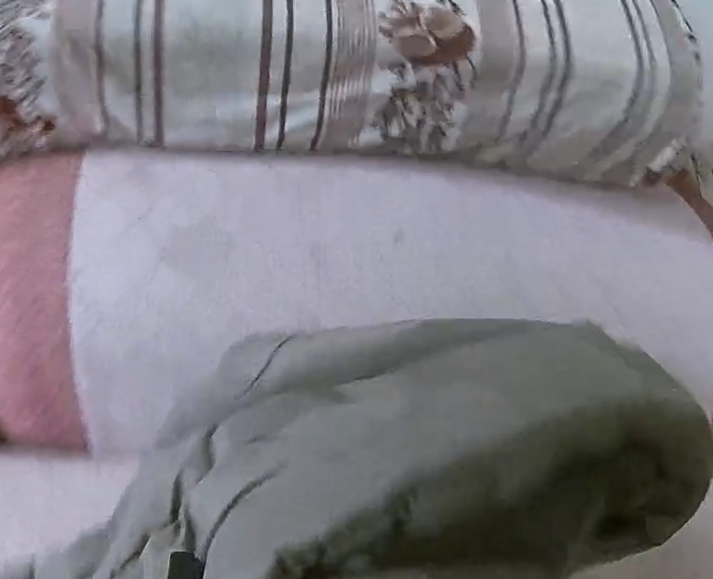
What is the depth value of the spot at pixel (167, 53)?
341 millimetres
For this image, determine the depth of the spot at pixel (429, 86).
391 millimetres
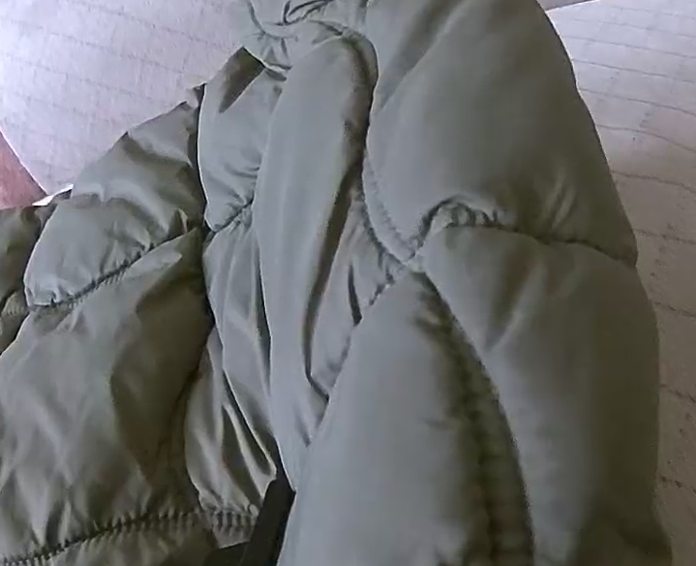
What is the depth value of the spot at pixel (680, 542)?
158 millimetres
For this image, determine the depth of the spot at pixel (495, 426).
69 millimetres
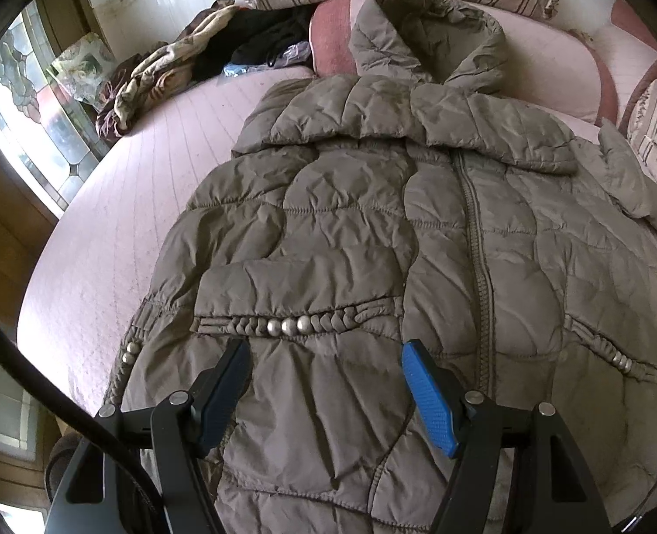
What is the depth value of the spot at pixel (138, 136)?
466 millimetres
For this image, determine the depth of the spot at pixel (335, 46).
433 millimetres
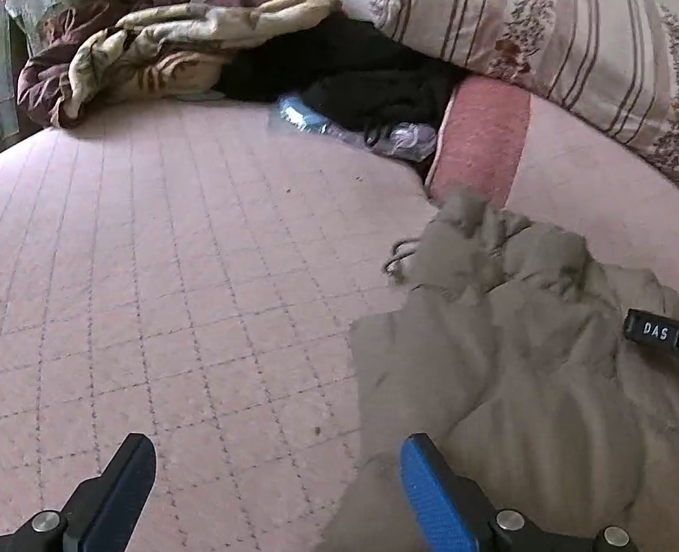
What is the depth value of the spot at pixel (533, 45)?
442 millimetres
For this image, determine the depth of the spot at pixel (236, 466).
185 millimetres
